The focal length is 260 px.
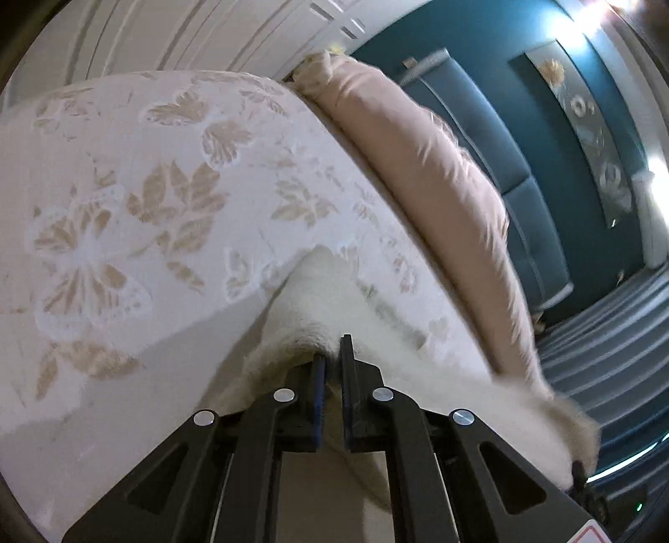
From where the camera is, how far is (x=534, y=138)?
111.8cm

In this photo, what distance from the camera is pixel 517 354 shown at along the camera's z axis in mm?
680

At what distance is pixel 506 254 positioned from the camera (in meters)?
0.62

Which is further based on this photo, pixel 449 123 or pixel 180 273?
pixel 449 123

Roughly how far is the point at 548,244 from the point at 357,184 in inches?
66.15

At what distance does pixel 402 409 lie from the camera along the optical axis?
2.74 inches

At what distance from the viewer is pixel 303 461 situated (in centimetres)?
17.2

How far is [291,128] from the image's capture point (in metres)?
0.38

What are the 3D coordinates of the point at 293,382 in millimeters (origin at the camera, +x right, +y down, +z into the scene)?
(-16, 38, 90)

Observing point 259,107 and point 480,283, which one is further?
point 480,283

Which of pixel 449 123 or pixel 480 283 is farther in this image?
pixel 449 123

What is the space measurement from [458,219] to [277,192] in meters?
0.46

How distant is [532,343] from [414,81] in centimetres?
147.9

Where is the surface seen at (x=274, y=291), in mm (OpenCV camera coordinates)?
(-56, 11, 229)

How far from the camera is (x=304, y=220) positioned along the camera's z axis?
0.30 meters

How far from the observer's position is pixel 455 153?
1.912ft

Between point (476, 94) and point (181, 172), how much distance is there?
5.439ft
